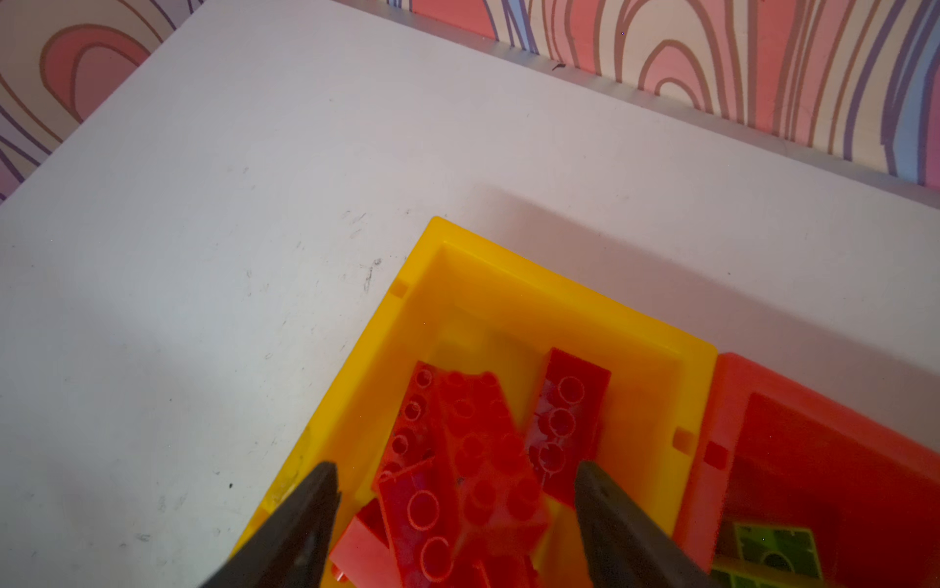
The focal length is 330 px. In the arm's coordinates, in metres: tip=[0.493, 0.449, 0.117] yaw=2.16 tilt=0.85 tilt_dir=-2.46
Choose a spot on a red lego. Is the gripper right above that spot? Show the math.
Red lego: pixel (563, 425)
Where the gripper would land: (467, 457)
Offset right in the image ≈ 0.050 m
Offset up in the image ≈ 0.015 m
Image right, in the arm's axes = (cos(yaw), sin(yaw)) = (cos(2.16), sin(2.16)) = (-0.556, 0.831)
Image up, in the arm's axes = (-sin(yaw), cos(yaw)) = (-0.831, -0.556)
Move = offset right · image right + offset up · image up = 0.050 · (-0.556, 0.831) + 0.015 · (-0.831, -0.556) = (-0.040, 0.033) m
New position = tip + move = (0.493, 0.449) + (-0.040, 0.033) = (0.453, 0.482) m
Length of the move = √((-0.040)² + 0.033²) = 0.052 m
Lined up (within 0.02 m)? 0.052 ≥ 0.02, so no
